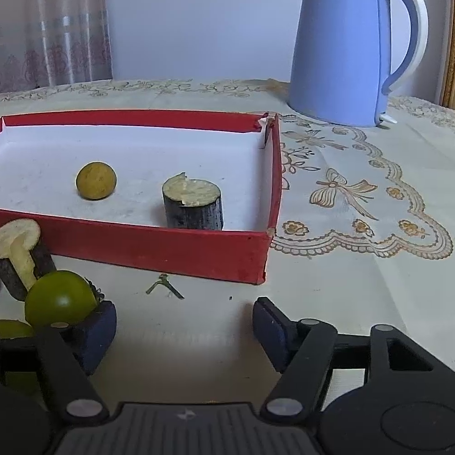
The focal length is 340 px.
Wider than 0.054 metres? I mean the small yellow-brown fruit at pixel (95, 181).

no

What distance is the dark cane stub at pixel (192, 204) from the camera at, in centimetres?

Approximately 19.3 centimetres.

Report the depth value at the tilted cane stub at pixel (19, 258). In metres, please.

About 0.161 metres from the camera.

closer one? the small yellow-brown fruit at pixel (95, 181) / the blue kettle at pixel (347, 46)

The small yellow-brown fruit, it seems.

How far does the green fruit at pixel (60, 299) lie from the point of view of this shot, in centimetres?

Estimated at 14.1 centimetres.

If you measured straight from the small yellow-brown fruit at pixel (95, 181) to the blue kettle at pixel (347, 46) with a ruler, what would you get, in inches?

roughly 14.5 inches

